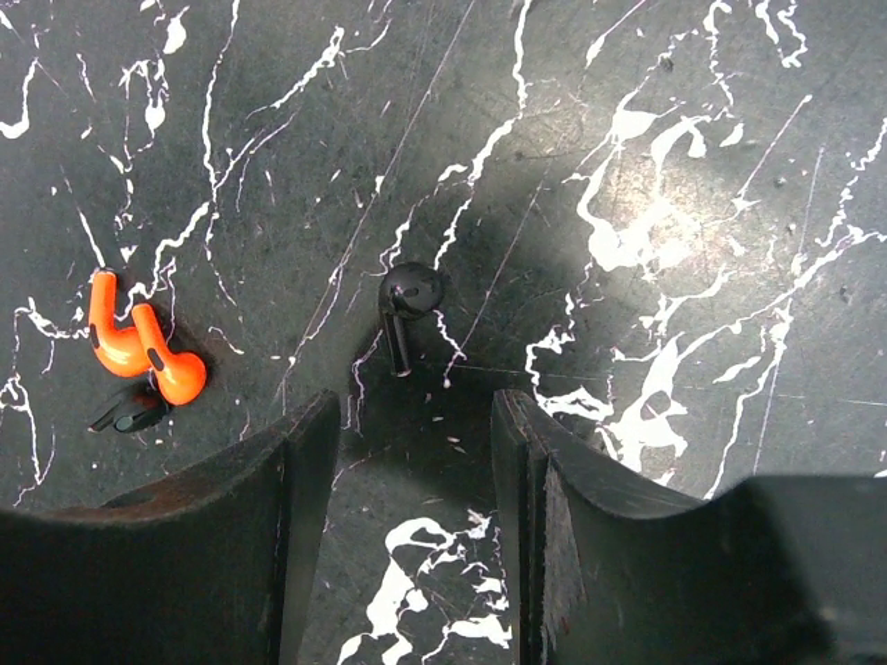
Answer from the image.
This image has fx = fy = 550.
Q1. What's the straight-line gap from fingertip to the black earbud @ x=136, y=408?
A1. About 88 mm.

